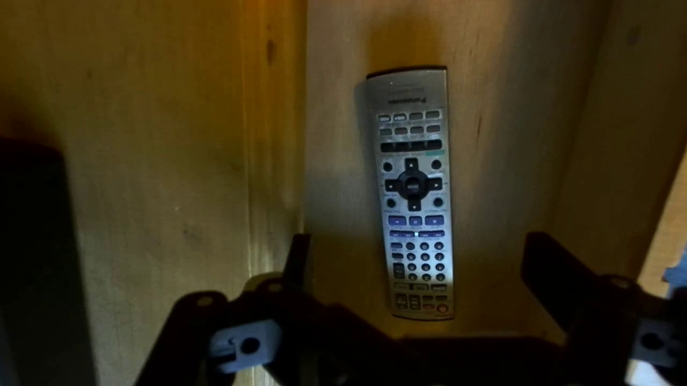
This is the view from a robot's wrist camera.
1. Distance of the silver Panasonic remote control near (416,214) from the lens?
276 millimeters
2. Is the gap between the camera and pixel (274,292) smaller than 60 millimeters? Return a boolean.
false
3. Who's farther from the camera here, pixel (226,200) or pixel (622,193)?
pixel (622,193)
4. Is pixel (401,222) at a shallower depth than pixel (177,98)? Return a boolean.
false
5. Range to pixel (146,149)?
151 millimeters
